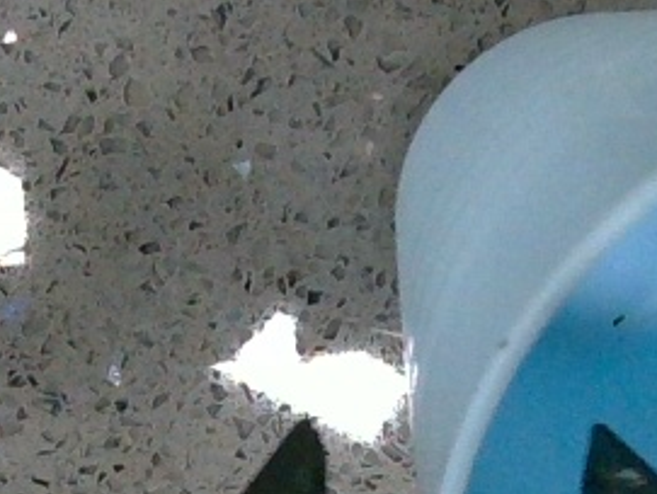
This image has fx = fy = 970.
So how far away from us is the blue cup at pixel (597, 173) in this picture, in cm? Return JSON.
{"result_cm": 7.0}
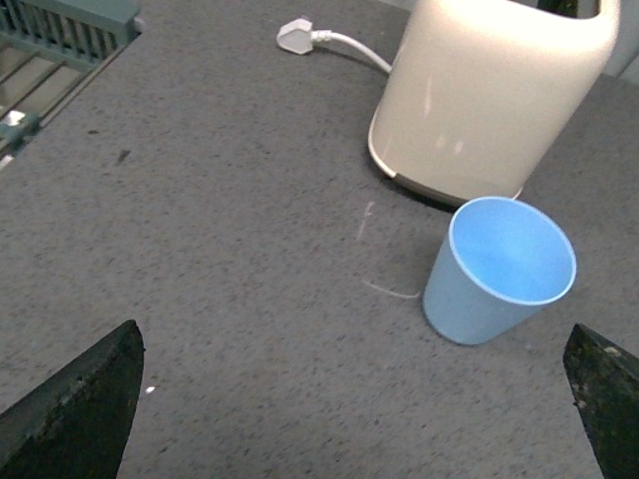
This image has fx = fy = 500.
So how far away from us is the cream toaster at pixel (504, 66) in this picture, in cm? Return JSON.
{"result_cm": 31.8}
